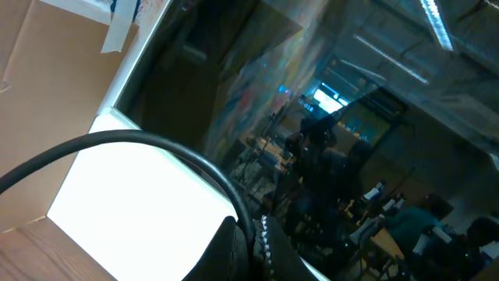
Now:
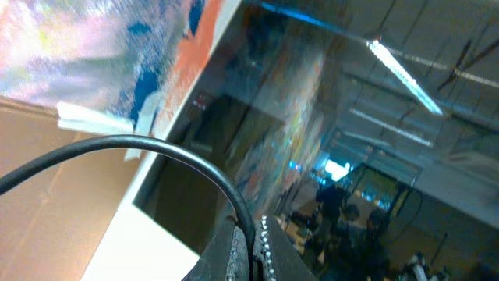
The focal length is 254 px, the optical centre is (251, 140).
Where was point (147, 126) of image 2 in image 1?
[130, 10]
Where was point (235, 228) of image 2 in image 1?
on the gripper
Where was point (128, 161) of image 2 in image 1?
[105, 56]
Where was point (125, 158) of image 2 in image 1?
[104, 51]
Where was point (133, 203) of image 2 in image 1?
[116, 108]
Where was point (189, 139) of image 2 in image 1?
[181, 39]
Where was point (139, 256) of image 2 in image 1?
[125, 164]
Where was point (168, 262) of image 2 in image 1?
[156, 172]
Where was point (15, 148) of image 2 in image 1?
out of view
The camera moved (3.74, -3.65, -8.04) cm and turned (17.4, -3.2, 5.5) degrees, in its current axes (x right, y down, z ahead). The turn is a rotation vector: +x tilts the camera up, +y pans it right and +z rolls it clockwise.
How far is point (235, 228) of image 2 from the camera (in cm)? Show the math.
Same point in image 1: it moves with the camera, so can't triangulate
Depth by eye ~ 8.6 cm
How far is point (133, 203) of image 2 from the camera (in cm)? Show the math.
Same point in image 1: (116, 108)
Lens distortion: small
With the camera's turn undone = (116, 108) rotated by (-17.4, 3.2, -5.5) degrees = (133, 198)
Shift in y = 198 - 203 = -5 px, too small to triangulate
Depth by eye ~ 76.4 cm
